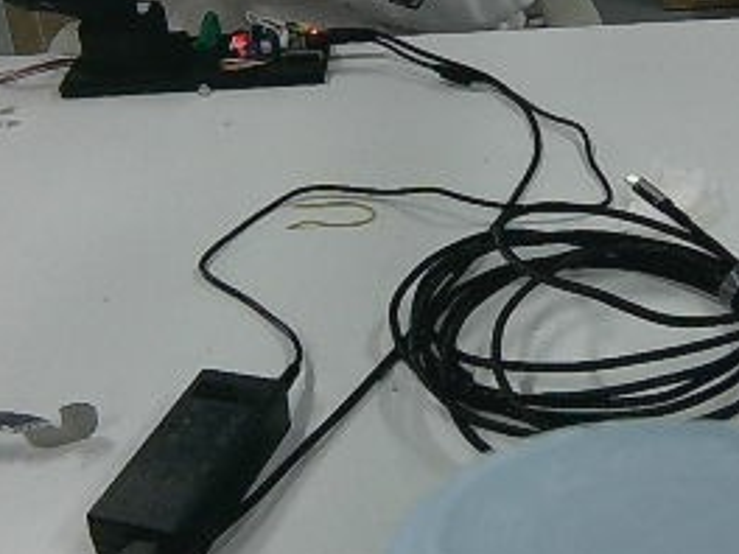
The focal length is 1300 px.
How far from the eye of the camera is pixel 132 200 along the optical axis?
87.6 centimetres

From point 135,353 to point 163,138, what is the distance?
10.08 inches

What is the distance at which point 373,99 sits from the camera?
97.3 centimetres

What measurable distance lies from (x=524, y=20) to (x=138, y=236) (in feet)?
2.326

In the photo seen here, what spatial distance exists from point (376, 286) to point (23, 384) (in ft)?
0.641

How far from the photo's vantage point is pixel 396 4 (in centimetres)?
128.2

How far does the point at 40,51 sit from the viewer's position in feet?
3.619

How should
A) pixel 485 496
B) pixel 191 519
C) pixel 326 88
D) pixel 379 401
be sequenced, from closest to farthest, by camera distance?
pixel 485 496 → pixel 191 519 → pixel 379 401 → pixel 326 88

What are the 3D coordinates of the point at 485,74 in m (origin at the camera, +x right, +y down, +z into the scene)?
(0.087, -0.153, 0.976)

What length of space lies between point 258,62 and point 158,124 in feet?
0.315

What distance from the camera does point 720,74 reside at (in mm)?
953

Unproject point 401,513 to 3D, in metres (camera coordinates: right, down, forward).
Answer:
(0.015, 0.107, 0.602)

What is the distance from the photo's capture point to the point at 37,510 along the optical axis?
24.96 inches

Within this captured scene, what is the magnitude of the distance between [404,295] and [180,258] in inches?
6.16

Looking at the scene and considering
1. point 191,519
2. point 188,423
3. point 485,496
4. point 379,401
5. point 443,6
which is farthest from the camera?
point 443,6

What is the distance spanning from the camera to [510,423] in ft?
2.091

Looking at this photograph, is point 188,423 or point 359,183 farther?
point 359,183

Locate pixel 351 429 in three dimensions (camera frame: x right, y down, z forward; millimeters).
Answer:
(-8, 75, 657)

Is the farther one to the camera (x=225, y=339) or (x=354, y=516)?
(x=225, y=339)

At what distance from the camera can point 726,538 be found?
4.69 inches

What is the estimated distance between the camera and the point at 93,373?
722mm

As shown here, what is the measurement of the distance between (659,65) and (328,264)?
0.346 m

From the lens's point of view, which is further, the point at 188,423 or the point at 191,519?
the point at 188,423
